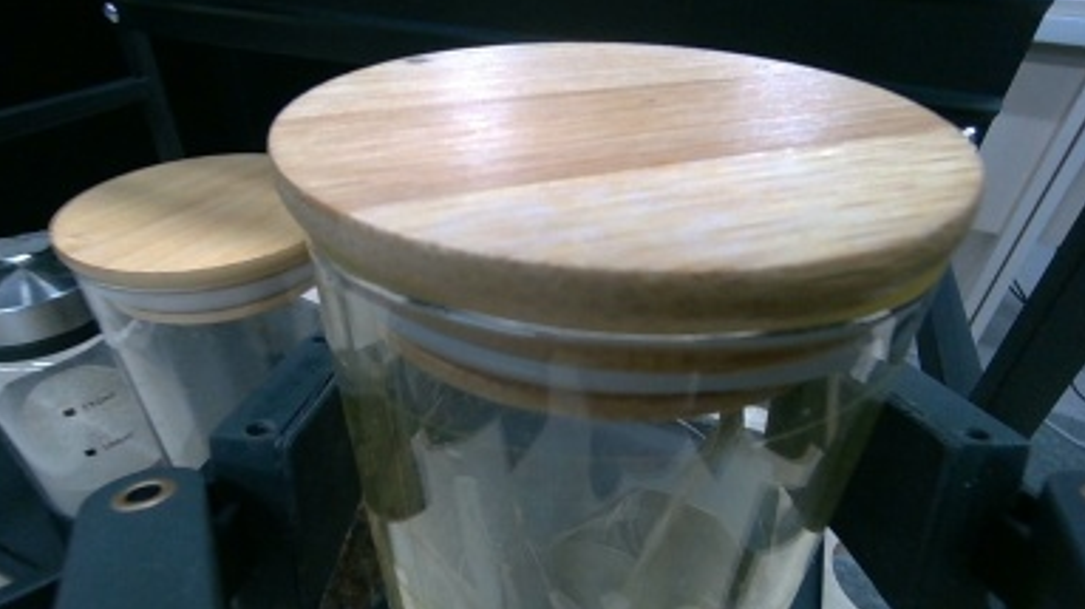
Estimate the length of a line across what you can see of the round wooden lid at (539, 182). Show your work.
True span: about 6.0 cm
Opposite edges: (279, 166), (972, 209)
Span in the image = sqrt((972 - 279)^2 + (209 - 166)^2) = 694 px
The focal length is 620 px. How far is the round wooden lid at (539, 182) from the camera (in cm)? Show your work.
Depth = focal length * true span / span in the image = 620 * 6.0 / 694 = 5.4 cm
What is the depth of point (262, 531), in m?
0.071
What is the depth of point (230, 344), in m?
0.144
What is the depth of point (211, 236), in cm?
13.7
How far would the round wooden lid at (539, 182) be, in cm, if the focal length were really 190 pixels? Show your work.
Depth = focal length * true span / span in the image = 190 * 6.0 / 694 = 1.6 cm
